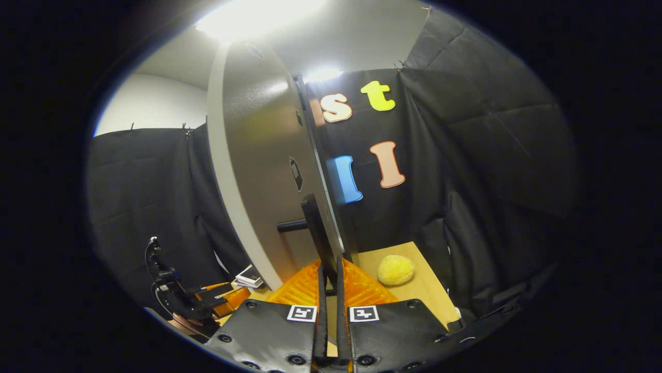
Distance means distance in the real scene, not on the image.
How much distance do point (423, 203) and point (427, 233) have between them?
23.6cm

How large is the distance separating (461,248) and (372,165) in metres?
0.80

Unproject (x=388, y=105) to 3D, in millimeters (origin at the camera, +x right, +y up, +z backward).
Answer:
(356, 615, -881)

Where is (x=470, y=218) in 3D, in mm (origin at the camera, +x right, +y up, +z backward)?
(742, -171, -640)

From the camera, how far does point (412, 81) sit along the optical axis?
720 mm

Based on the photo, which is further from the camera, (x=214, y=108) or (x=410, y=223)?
(x=410, y=223)

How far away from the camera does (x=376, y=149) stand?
914mm

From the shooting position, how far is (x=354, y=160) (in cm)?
92.4

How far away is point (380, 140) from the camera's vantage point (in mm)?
910

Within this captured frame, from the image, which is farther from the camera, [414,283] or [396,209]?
[396,209]

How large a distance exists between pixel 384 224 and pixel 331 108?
2.860 ft

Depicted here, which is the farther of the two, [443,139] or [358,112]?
[358,112]

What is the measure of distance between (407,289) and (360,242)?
0.51 meters

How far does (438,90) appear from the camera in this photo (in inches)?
21.07

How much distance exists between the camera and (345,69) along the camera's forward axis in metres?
0.87

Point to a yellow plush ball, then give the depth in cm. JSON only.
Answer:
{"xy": [395, 269], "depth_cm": 56.6}

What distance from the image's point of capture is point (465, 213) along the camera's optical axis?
0.68m

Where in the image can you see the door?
[258, 166]

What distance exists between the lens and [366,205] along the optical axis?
0.95m
